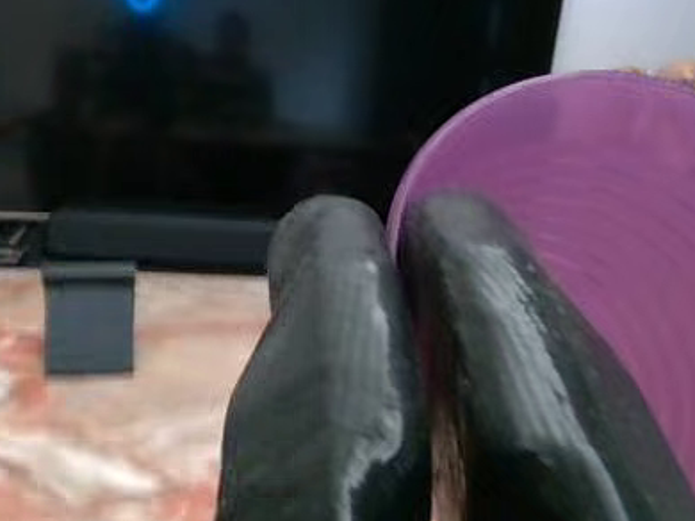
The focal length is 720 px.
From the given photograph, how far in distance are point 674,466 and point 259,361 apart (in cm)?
3.7

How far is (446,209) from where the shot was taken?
0.086m

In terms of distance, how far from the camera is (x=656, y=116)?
12.0 cm

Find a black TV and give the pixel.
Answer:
[257, 65]

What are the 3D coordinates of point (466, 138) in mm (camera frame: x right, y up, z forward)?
(18, 19, 111)

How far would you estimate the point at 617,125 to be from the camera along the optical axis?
0.394ft

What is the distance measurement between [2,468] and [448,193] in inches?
14.74

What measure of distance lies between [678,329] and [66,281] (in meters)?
0.490

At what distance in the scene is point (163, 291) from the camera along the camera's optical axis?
2.514ft

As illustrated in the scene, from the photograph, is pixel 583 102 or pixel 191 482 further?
pixel 191 482

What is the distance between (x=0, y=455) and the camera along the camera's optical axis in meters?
0.397

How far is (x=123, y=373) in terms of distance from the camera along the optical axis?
1.736 ft

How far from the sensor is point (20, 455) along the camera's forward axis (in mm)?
400

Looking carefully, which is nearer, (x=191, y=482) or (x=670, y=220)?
(x=670, y=220)

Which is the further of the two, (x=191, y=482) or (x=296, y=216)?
(x=191, y=482)

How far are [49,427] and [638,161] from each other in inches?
15.96

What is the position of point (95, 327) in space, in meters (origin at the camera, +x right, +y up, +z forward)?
(-0.191, -0.050, 0.536)

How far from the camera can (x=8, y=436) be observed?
416 mm
